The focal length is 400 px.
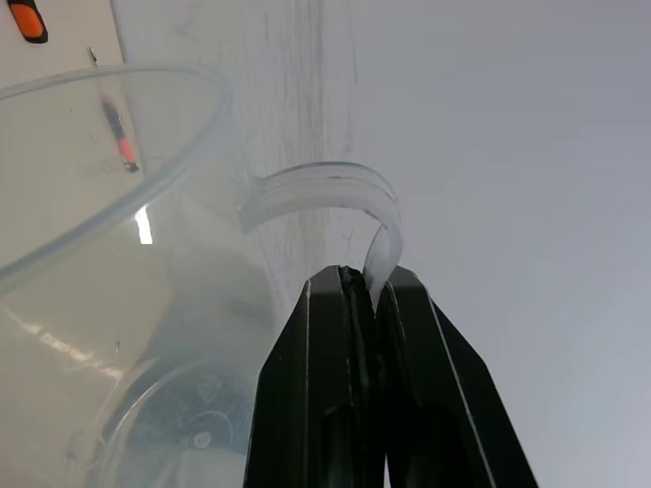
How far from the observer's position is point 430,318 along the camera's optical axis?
0.069 metres

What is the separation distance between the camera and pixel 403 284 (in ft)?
0.247

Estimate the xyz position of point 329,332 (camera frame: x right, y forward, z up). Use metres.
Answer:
(0.001, 0.066, -0.015)

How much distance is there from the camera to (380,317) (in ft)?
0.240

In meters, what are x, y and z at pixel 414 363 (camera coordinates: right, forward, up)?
(0.014, 0.062, -0.019)

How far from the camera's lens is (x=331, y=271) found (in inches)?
3.37

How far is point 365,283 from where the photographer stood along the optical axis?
0.082 meters

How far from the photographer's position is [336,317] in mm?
69

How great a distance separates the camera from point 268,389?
0.210 feet

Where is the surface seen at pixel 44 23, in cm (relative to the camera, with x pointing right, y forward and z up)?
(-24.8, 34.7, 19.1)

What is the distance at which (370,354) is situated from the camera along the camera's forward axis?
2.73 inches

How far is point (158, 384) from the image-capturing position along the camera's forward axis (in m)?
0.123
